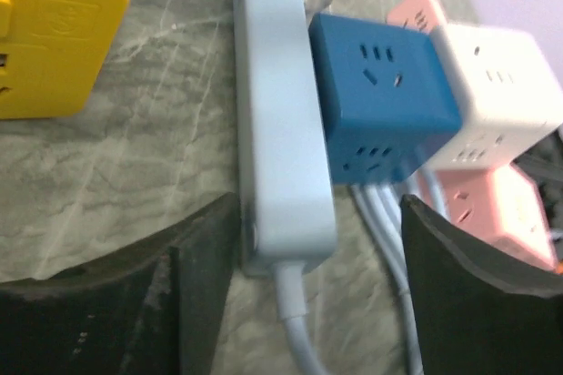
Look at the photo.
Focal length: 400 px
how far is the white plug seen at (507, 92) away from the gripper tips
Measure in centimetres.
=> 9.8 cm.
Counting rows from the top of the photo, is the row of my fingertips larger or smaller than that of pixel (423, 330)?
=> Smaller.
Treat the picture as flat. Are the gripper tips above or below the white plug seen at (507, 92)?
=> Below.
